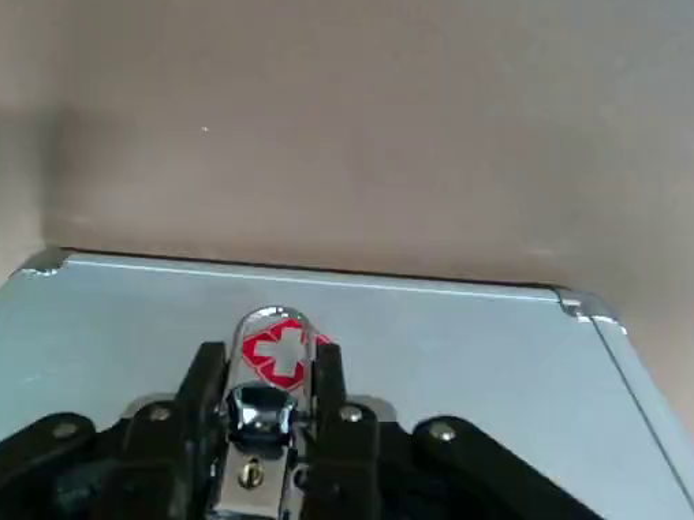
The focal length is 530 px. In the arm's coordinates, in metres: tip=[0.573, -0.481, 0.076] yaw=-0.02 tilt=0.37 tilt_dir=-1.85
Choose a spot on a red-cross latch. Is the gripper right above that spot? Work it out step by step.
Red-cross latch: at (275, 355)
Spot straight below the gripper: (273, 364)
Offset right in the image ≈ 0.000 m
Offset up in the image ≈ -0.001 m
Image right, in the arm's axes = (cos(yaw), sin(yaw)) = (cos(-0.02), sin(-0.02)) = (1.000, -0.020)
Image up, in the arm's axes = (-sin(yaw), cos(yaw)) = (0.020, 1.000)
Move = offset right * image right + offset up * image up = 0.000 * (1.000, -0.020) + (-0.001) * (0.020, 1.000) = (0.000, -0.001) m
New position = tip + move = (0.573, -0.481) + (0.000, -0.001) = (0.573, -0.482) m
Length of the move = sqrt(0.000^2 + (-0.001)^2) = 0.001 m
Lined up (within 0.02 m)? 0.001 < 0.02, so yes
